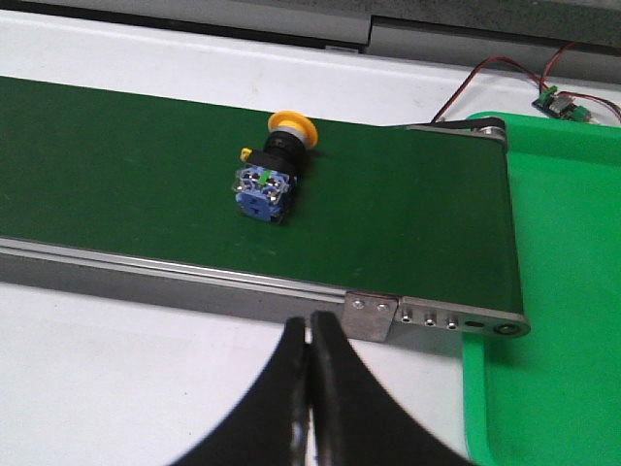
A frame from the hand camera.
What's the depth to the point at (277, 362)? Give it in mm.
88 millimetres
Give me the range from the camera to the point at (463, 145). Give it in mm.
372 millimetres
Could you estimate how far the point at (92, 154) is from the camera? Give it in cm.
34.9 centimetres
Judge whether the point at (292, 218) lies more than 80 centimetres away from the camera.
nope
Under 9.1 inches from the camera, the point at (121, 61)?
nope
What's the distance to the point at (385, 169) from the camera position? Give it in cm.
35.6 centimetres
